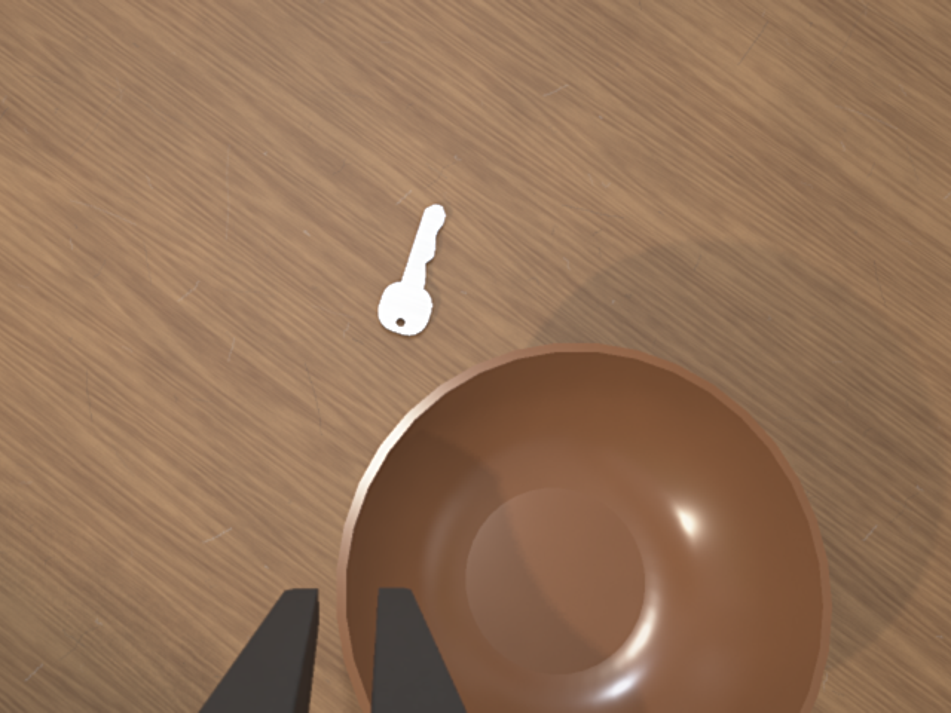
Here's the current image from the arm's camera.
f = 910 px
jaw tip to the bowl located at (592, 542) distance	8.1in
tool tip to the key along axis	8.3in
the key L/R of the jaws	Right
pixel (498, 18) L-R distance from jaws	1.9in right
